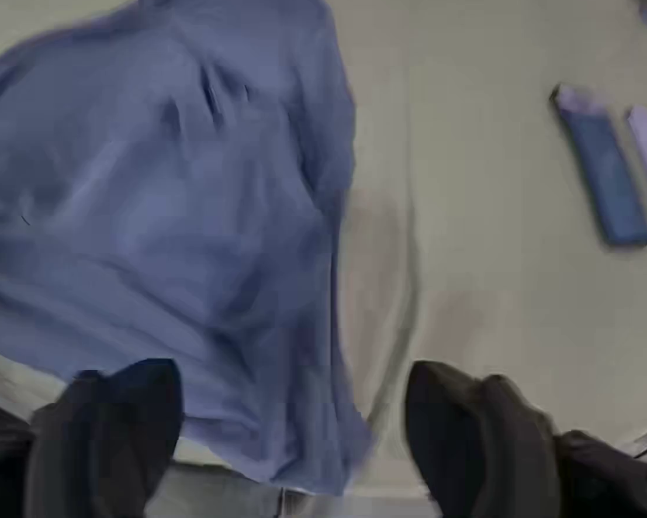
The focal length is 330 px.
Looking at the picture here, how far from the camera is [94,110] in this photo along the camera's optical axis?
20.5cm

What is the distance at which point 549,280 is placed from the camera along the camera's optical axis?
18.6cm

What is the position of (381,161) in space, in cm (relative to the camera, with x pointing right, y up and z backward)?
(3.7, 6.1, -20.3)

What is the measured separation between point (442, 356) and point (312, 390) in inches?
2.83

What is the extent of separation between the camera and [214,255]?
0.185 metres

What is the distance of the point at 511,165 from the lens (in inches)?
8.18

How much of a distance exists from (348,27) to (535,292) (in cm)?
25.4

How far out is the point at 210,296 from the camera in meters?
0.180

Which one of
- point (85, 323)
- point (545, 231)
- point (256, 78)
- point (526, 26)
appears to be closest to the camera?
point (85, 323)

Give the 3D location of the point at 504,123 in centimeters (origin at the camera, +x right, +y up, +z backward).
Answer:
(14.2, 9.9, -21.8)

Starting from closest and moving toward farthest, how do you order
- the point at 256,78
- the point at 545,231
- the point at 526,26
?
the point at 545,231 < the point at 256,78 < the point at 526,26

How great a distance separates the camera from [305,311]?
0.581 feet

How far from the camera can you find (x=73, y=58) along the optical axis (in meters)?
0.222

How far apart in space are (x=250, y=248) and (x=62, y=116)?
8.29 inches

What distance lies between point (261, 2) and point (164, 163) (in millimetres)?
187

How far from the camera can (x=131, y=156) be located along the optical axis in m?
0.193

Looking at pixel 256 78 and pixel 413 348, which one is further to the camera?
pixel 256 78

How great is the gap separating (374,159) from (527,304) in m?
0.133

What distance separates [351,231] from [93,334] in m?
0.172

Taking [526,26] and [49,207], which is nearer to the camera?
[49,207]

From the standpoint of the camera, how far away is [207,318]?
0.176 meters

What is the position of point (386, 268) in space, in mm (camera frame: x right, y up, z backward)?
(35, -6, -185)

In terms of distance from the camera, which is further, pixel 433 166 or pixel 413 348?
pixel 433 166
